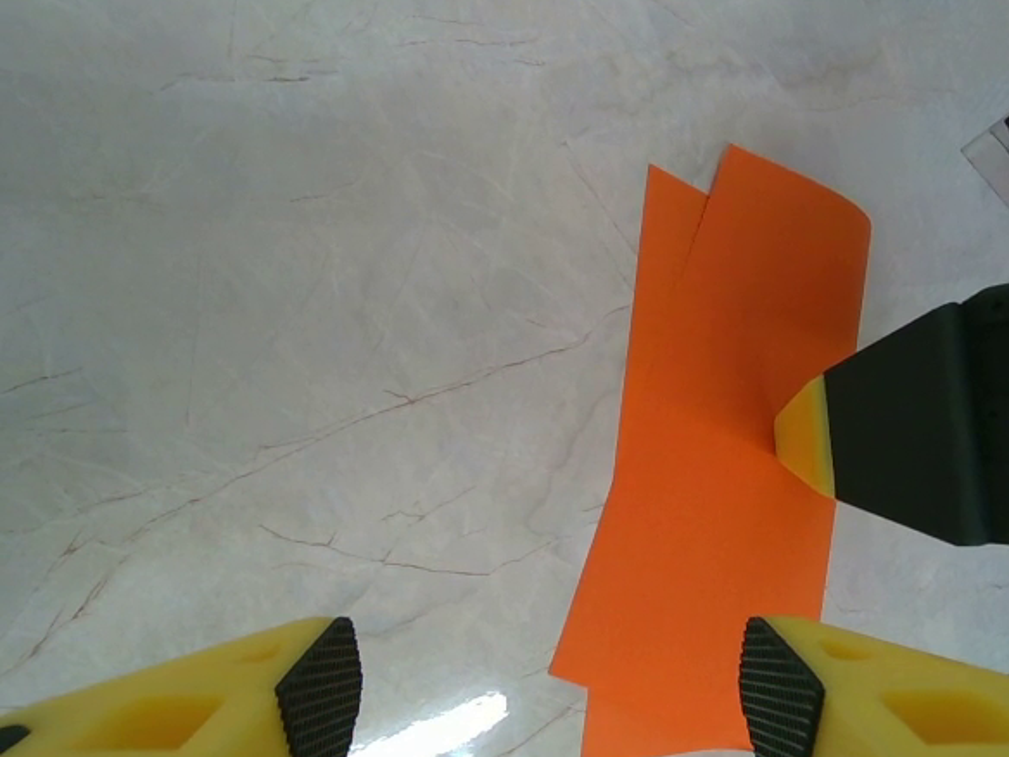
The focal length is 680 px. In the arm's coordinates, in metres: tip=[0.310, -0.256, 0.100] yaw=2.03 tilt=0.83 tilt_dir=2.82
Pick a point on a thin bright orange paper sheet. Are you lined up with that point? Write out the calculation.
Thin bright orange paper sheet: at (712, 538)
Going straight down, the gripper lands at: (331, 574)
Offset right in the image: about 0.126 m
Offset up in the image: about 0.000 m
Image right, in the arm's axes = (cos(yaw), sin(yaw)) = (cos(2.03), sin(2.03)) = (-0.443, 0.896)
Image up, in the arm's axes = (-sin(yaw), cos(yaw)) = (-0.896, -0.443)
Move = offset right * image right + offset up * image up = 0.126 * (-0.443, 0.896) + 0.000 * (-0.896, -0.443) = (-0.056, 0.113) m
Target = tip + move = (0.310, -0.256) + (-0.056, 0.113) = (0.254, -0.143) m
Distance to move = sqrt((-0.056)^2 + 0.113^2) = 0.126 m
Lined up (within 0.02 m)? 0.126 >= 0.02, so no
